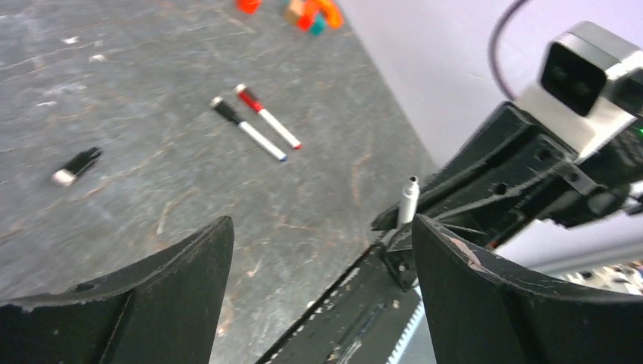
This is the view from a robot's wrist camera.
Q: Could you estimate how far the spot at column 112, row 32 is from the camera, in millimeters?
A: I'd estimate 338 mm.
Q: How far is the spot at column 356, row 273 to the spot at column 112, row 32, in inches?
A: Somewhere around 15.5 in.
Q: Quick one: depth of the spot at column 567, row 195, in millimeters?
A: The camera is 212 mm from the spot at column 567, row 195.
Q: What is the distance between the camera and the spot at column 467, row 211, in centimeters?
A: Maybe 23.0 cm.
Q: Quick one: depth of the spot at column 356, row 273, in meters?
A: It's roughly 0.437 m from the lens.
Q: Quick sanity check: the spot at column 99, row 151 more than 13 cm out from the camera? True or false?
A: true
